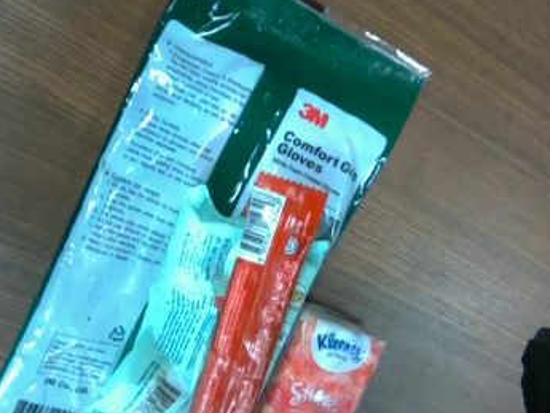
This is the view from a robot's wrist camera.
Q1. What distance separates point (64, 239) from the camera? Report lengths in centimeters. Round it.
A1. It's about 24 cm away.

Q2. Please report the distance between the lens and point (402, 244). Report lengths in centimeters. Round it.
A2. Roughly 31 cm from the viewpoint.

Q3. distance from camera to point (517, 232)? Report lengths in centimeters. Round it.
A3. Depth: 33 cm.

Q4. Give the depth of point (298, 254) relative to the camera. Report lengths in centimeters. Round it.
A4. The depth is 23 cm.

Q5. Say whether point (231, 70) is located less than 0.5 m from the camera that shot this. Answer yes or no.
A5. Yes

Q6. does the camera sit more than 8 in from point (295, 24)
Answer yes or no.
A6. Yes

